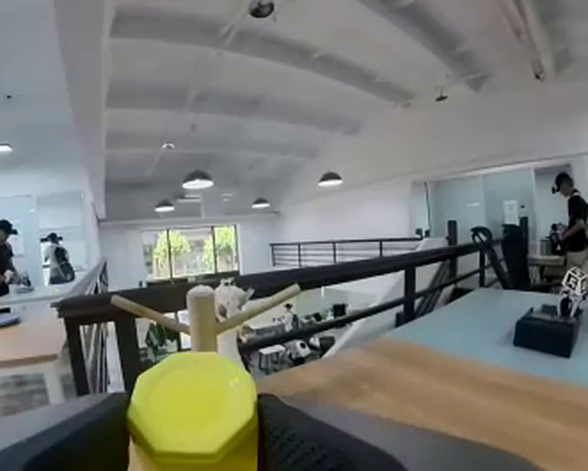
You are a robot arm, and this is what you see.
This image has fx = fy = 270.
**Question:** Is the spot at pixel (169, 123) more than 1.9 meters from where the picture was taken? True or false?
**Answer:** true

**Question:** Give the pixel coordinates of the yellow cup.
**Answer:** (196, 448)

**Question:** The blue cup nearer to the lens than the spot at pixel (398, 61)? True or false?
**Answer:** no blue cup visible

